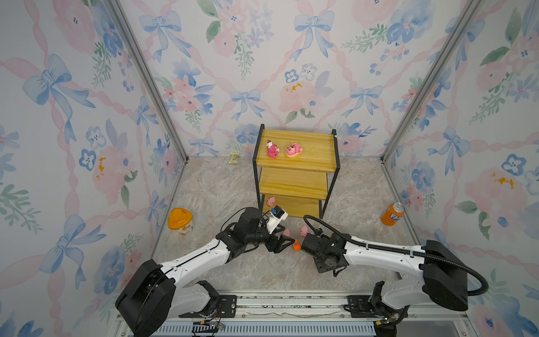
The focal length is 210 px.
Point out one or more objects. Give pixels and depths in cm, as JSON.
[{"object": "pink pig on donut toy", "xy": [292, 151], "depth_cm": 72.8}, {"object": "pink figure toy", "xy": [273, 150], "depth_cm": 71.7}, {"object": "orange lidded plastic jar", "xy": [180, 219], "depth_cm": 85.3}, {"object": "pink pig toy on shelf", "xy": [270, 201], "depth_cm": 100.2}]
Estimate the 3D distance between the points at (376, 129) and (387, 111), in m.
0.109
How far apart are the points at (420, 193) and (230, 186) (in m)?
0.913
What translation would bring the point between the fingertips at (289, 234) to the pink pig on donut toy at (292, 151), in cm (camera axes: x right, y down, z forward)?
0.9, -30.3, -5.9
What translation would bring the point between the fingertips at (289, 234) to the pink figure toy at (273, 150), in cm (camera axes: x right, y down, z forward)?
-6.0, -30.4, -6.9
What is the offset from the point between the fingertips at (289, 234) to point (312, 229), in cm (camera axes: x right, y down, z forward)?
8.3, -2.3, -1.9
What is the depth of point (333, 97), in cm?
97.6
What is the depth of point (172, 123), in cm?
107.4
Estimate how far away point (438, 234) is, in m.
0.865
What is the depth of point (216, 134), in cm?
112.8
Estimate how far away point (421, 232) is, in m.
0.967
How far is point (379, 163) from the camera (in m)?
1.227
